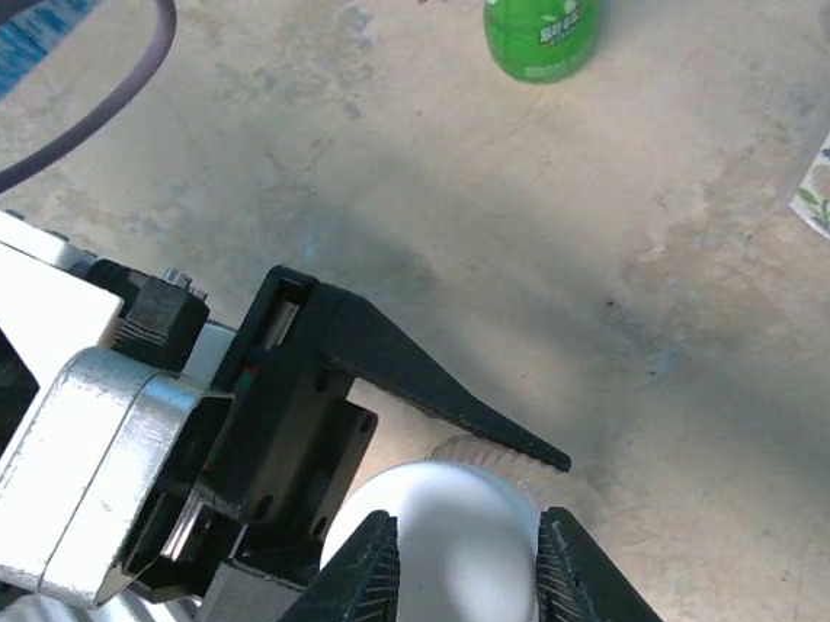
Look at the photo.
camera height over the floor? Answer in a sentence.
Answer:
The camera is at 30.5 centimeters.
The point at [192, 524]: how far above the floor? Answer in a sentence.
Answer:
Its height is 15.7 centimeters.
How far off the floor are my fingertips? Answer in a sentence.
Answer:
I'd estimate 20.6 centimeters.
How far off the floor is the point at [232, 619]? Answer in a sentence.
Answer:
Its height is 16.0 centimeters.
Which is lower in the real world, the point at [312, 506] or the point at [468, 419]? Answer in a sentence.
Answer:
It's the point at [312, 506].
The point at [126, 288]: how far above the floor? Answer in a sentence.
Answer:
Its height is 21.7 centimeters.
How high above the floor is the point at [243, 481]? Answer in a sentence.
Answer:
It's 16.4 centimeters up.
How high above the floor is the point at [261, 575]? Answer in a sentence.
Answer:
Its height is 15.9 centimeters.
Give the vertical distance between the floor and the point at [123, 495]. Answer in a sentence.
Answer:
Its height is 22.0 centimeters.
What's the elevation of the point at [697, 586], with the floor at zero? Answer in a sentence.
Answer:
Its height is 0.0 centimeters.
